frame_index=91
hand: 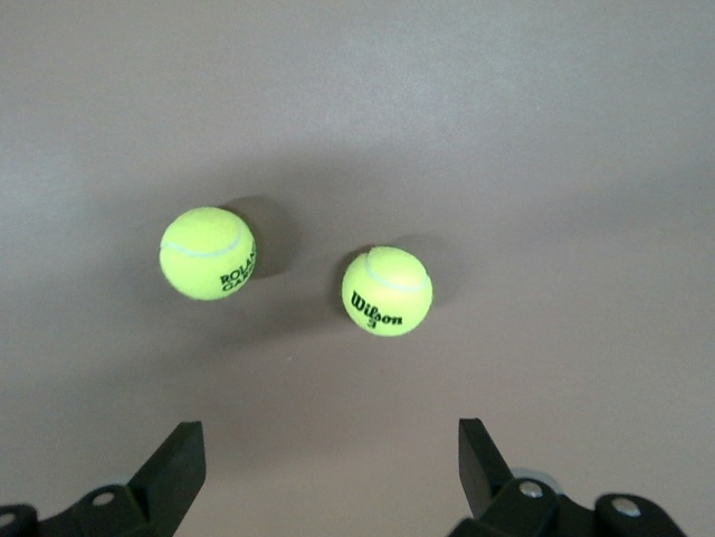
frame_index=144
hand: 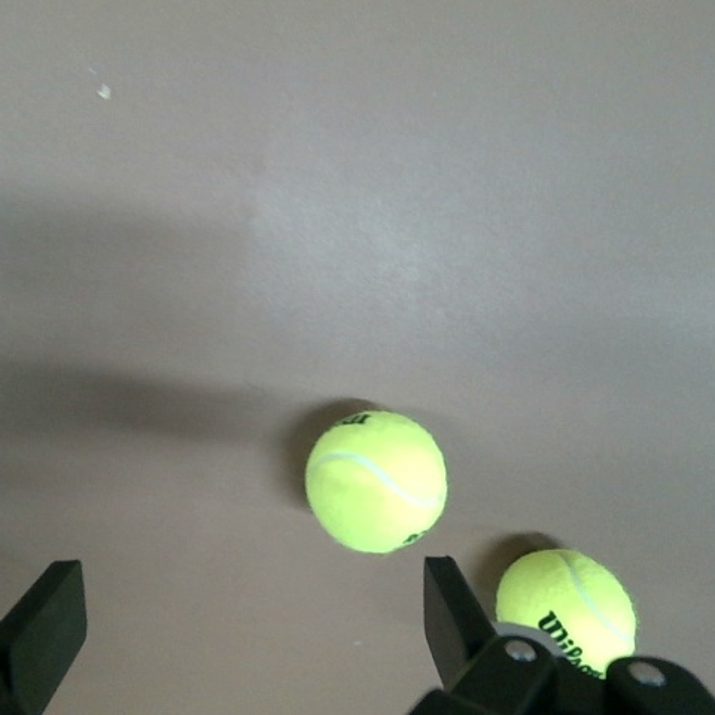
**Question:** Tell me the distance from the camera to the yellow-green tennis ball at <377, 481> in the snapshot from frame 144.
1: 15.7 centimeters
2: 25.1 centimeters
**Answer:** 2

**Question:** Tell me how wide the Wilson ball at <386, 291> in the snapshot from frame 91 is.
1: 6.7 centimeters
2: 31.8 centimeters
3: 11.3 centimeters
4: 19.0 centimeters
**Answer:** 1

